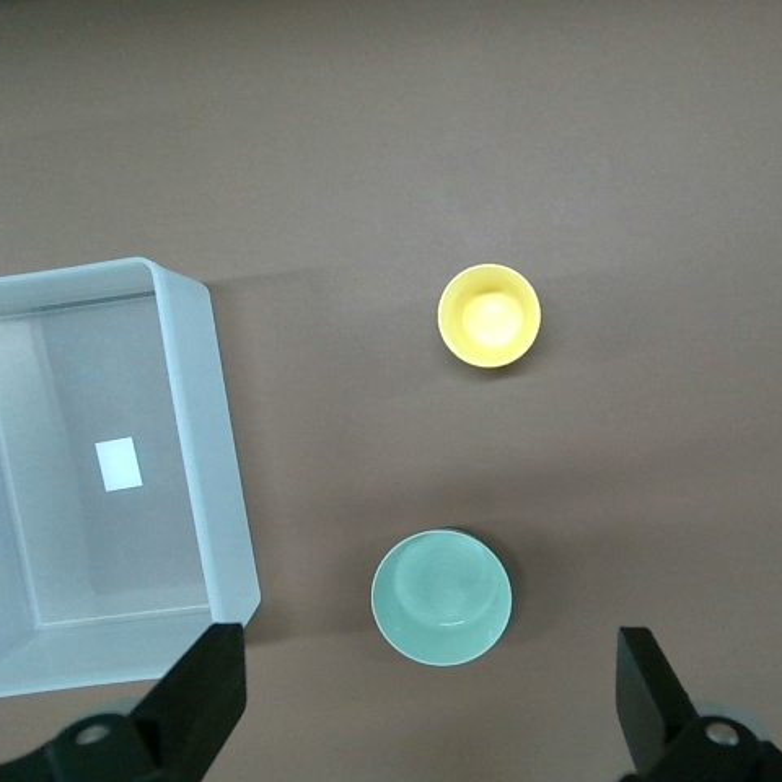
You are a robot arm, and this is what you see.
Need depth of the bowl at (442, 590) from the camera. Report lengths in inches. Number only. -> 22.8
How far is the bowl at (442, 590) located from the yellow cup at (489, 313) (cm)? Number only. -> 25.5
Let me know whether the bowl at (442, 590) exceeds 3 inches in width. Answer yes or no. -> yes
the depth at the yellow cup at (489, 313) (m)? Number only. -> 0.528
